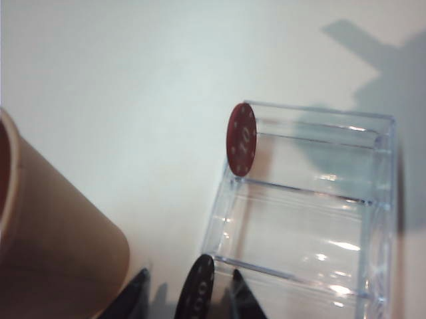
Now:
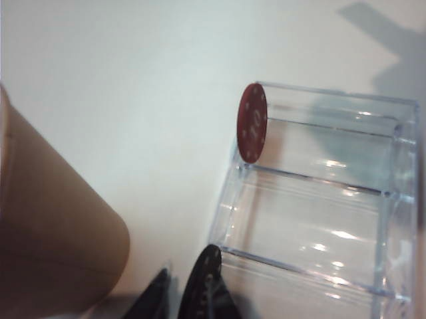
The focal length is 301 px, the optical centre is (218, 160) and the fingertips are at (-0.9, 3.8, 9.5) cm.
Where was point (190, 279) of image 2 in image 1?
[184, 287]
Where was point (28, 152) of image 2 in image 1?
[36, 179]
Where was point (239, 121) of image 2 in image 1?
[228, 138]
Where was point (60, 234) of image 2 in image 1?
[64, 250]
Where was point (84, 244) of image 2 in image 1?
[86, 257]
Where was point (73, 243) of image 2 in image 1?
[76, 257]
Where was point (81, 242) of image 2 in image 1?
[83, 256]
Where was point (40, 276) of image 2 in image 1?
[47, 287]
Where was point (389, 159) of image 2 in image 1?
[370, 170]
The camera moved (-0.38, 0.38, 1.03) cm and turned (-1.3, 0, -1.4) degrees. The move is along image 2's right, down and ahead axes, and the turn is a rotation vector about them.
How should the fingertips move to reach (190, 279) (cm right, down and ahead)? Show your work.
In image 1: (184, 287)
Lens distortion: small
With the camera's turn undone = (184, 287) rotated by (1.3, 0, 1.4) degrees = (181, 278)
Shift in x = 181 - 190 = -9 px, too small to triangulate
Estimated depth ~ 10.1 cm
Right of the camera = (x - centre x) * depth / focal length = (190 - 218) * 10.1 / 301 = -0.9 cm
Down from the camera = (y - centre y) * depth / focal length = (279 - 160) * 10.1 / 301 = 4.0 cm
Offset = (right, down, depth) - fingertips = (-0.9, 4.0, 10.1) - (-0.9, 3.8, 9.5) = (0.0, 0.2, 0.6) cm
Between the fingers? yes
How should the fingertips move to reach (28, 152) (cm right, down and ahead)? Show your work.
In image 1: (36, 179)
Lens distortion: small
With the camera's turn undone = (36, 179) rotated by (1.3, 0, 1.4) degrees = (36, 168)
Shift in y = 168 - 152 = 16 px
Pixels from centre = 168 - 160 = 8 px
Depth = (focal length * move down - pixels from centre * move ahead) / shift = (301 * 0.38 - 8 * 1.03) / 16 = (114.38 - 8.24) / 16 = 106.14 / 16 = 6.6 cm
Right of the camera = (x - centre x) * depth / focal length = (28 - 218) * 6.6 / 301 = -4.2 cm
Down from the camera = (y - centre y) * depth / focal length = (152 - 160) * 6.6 / 301 = -0.2 cm
Offset = (right, down, depth) - fingertips = (-4.2, -0.2, 6.6) - (-0.9, 3.8, 9.5) = (-3.3, -4.0, -2.9) cm
Between the fingers? no
